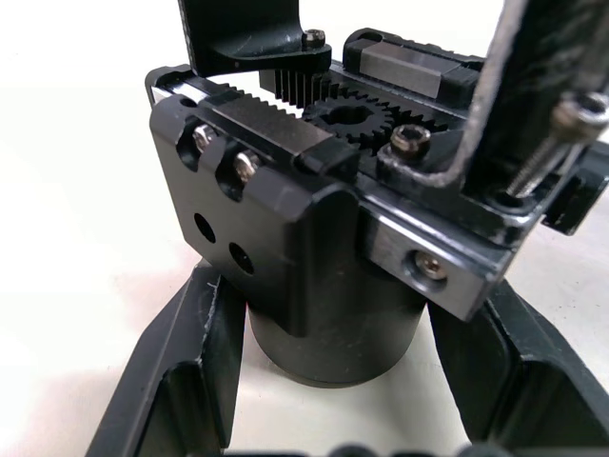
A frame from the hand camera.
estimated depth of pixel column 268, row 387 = 9 cm
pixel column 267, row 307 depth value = 6 cm
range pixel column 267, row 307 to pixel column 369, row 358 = 3 cm
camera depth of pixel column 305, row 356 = 8 cm
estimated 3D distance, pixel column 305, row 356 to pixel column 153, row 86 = 6 cm
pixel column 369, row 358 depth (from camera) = 8 cm
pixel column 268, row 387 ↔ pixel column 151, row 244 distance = 6 cm
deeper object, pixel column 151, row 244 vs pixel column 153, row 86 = Pixel column 151, row 244
